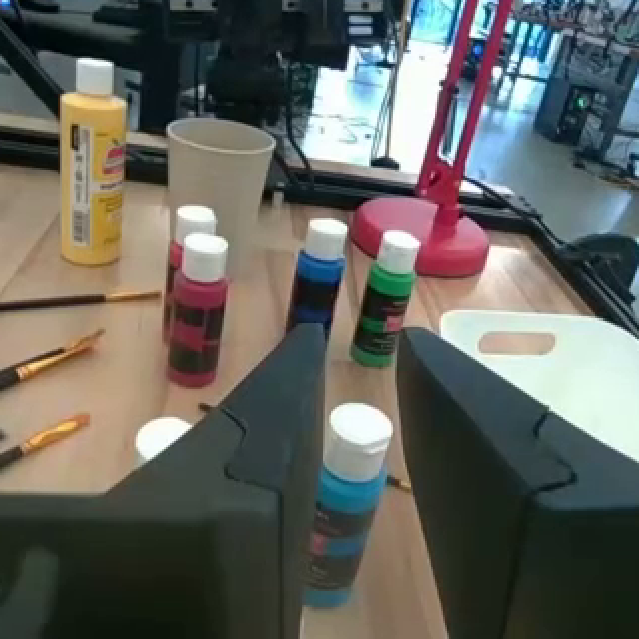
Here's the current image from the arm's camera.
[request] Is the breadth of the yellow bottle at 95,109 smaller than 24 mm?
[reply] no
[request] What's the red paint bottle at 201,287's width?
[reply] I'd put it at 31 mm.
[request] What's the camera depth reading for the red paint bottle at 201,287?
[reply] Roughly 395 mm from the viewpoint.
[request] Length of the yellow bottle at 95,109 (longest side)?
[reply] I make the yellow bottle at 95,109 about 163 mm.
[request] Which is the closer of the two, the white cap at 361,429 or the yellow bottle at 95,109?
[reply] The nearer one is the white cap.
